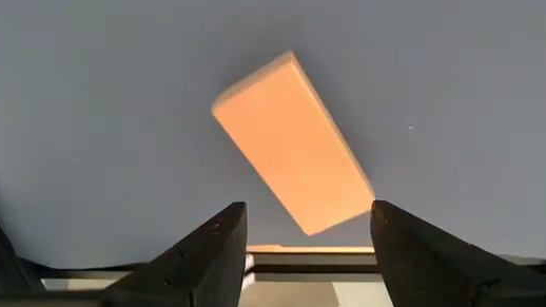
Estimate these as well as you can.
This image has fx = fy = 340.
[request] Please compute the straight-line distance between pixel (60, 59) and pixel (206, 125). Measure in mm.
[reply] Looks like 53 mm.
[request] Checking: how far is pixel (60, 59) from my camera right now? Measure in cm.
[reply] It's about 11.5 cm away.
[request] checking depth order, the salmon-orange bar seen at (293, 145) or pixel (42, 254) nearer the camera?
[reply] The salmon-orange bar seen at (293, 145), I think.
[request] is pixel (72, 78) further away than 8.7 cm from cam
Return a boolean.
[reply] True
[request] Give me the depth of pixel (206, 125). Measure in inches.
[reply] About 5.1 in.
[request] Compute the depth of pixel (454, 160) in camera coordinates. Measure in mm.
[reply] I'd estimate 139 mm.
